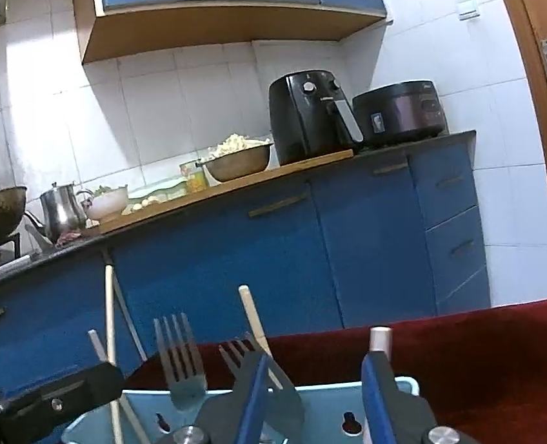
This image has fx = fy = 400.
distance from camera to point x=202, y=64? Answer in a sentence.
The camera is 1.293 m from point x=202, y=64.
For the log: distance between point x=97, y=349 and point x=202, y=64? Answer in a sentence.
It comes to 1.247 m.
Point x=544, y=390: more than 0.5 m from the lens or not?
No.
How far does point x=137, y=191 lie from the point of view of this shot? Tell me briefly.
About 1.163 m from the camera.
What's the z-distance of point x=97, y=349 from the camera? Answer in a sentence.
It's 0.225 m away.
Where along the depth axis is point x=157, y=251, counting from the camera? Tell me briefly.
Somewhere near 0.691 m.
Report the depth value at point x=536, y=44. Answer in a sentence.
Point x=536, y=44 sits about 0.972 m away.
